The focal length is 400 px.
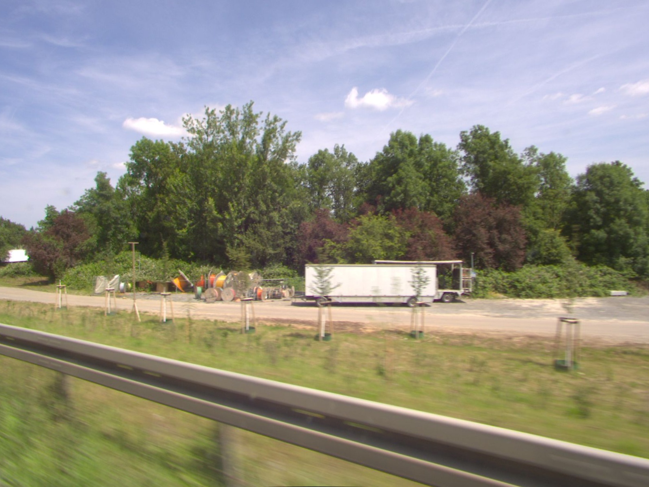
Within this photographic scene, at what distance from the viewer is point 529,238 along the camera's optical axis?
150ft

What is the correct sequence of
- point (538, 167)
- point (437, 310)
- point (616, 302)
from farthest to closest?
point (538, 167), point (616, 302), point (437, 310)

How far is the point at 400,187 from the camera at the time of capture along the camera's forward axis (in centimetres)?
4385

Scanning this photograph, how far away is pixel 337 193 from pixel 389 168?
38.5ft

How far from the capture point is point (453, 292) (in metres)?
34.9

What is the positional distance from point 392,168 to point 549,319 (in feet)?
89.6

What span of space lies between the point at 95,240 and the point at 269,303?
29.6 metres

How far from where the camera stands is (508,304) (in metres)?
34.1

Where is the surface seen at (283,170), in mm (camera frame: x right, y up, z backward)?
(-4626, 7844, -44760)

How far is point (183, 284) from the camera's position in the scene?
4294 cm

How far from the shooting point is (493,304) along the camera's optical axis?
34.6m

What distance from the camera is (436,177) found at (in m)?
49.5

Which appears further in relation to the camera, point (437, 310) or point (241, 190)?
point (241, 190)

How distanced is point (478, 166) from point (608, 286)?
20278 millimetres

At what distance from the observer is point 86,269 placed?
47.3m

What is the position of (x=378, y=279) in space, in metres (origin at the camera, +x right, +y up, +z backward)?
(4.25, -2.71, -31.85)

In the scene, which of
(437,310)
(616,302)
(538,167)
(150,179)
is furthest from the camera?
(150,179)

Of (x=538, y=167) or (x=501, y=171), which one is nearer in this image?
(x=501, y=171)

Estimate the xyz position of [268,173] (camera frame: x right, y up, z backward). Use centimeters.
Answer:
(-636, 755, -4511)

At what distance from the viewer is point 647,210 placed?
44.2 m

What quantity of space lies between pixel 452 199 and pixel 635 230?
21213mm

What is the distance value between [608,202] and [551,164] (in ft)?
26.1

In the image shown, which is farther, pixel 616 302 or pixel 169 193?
pixel 169 193
